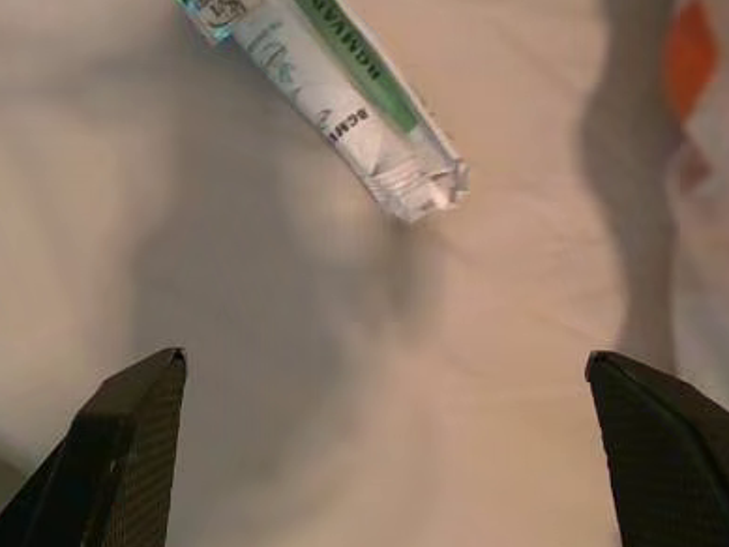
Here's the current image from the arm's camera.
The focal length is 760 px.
What is the distance between the camera and the small crumpled white tube at (x=304, y=32) in inches? Digits only.
Answer: 8.8
Find the depth of the surface at (x=709, y=452). I need it in inches. Digits only.
Answer: 3.3
Are the camera and the surface at (x=422, y=474) separated by more than 20 in? Write 1 for yes and 0 for no.
Answer: 0
I'd like the distance from the camera to the surface at (x=250, y=242). I need it in inches. Digits only.
Answer: 8.3
Distance of the surface at (x=117, y=154) relative to the small crumpled white tube at (x=304, y=32) in inches? Digits only.
Answer: 2.6
